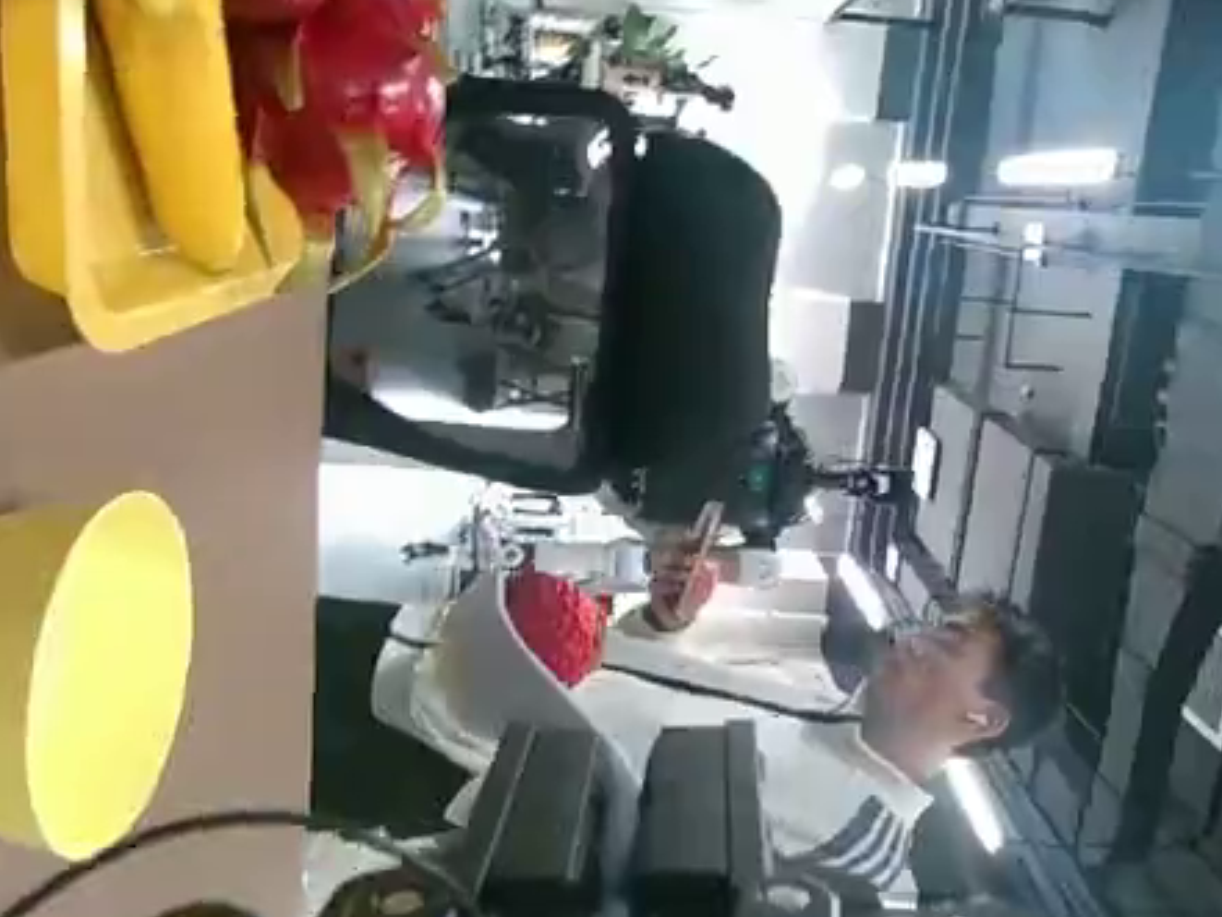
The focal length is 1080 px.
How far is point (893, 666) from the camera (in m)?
1.51
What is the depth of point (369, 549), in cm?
247.8
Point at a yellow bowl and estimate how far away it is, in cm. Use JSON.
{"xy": [76, 682], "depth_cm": 37.8}
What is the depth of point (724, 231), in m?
1.34
